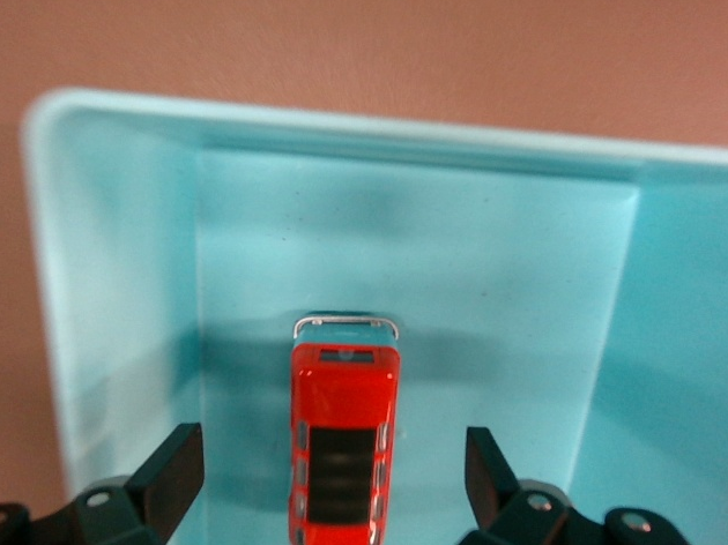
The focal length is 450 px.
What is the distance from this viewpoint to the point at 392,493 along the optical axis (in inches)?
10.26

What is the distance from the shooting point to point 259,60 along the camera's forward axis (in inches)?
7.67

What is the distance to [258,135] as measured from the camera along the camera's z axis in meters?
0.145

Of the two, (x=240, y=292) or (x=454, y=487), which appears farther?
(x=454, y=487)

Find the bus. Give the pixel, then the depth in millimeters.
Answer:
(343, 446), 186 millimeters

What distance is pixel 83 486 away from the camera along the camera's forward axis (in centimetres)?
13.8

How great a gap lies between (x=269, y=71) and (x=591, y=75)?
0.480 feet

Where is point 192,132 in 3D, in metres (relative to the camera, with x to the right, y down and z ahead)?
(-0.056, -0.045, 0.145)

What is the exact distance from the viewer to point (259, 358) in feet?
0.762

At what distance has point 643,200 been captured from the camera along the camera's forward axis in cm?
21.9

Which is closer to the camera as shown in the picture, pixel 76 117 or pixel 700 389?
pixel 76 117

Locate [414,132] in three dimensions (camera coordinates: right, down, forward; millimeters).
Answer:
(13, -36, 114)

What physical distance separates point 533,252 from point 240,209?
14.5cm

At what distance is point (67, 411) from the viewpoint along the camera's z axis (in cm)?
12.8

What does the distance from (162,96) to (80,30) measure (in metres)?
0.040

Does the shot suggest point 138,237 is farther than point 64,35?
No

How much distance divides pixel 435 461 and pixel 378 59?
0.215m

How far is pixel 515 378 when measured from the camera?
24.4 centimetres
